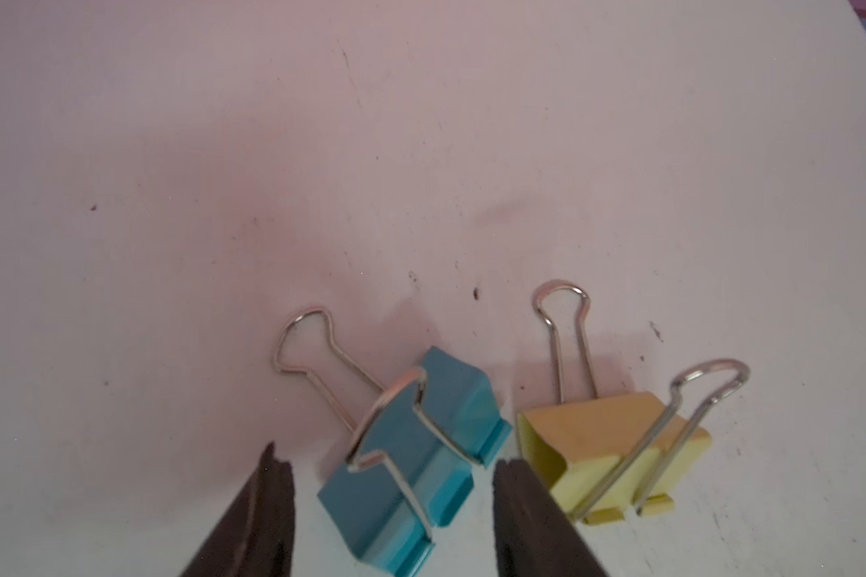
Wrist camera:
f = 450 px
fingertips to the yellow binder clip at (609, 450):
2.4 inches
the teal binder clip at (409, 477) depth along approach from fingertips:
0.5 inches
